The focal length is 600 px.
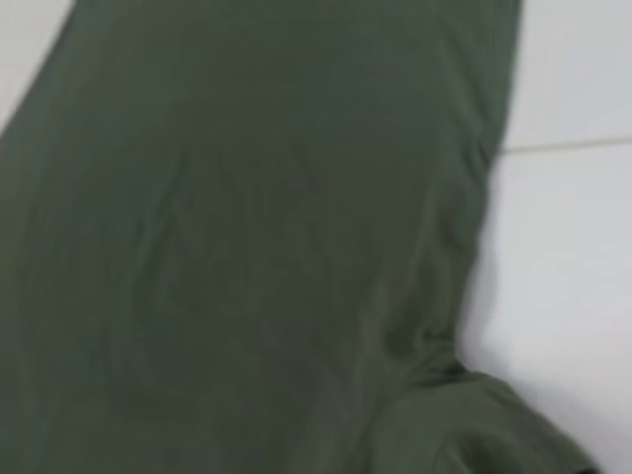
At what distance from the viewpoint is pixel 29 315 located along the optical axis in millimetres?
469

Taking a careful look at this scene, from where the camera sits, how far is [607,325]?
0.957 feet

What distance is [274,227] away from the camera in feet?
1.354

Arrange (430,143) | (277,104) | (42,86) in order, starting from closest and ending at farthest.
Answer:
(430,143) < (277,104) < (42,86)

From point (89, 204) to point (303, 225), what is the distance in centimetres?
22.0

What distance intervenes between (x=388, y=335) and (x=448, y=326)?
0.033 meters

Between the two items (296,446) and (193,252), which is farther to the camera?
(193,252)

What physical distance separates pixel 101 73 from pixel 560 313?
523 millimetres

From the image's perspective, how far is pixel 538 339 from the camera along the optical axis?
0.300m

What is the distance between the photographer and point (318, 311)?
0.361 meters

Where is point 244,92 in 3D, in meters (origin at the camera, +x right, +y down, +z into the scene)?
(-0.067, -0.124, 0.512)

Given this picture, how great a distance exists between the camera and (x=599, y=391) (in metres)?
0.278

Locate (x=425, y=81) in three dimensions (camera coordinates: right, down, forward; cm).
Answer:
(7.4, -11.2, 43.1)

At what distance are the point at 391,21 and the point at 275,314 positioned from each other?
25.9 cm

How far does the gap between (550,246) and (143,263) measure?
0.936 ft

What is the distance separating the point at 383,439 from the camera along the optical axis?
0.301 m

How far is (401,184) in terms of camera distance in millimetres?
388

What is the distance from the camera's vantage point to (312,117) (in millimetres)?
459

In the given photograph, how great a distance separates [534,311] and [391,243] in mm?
94

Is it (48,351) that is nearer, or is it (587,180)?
(587,180)

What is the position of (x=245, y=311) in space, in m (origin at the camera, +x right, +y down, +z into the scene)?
(-0.049, 0.047, 0.383)

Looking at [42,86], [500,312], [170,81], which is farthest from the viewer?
[42,86]
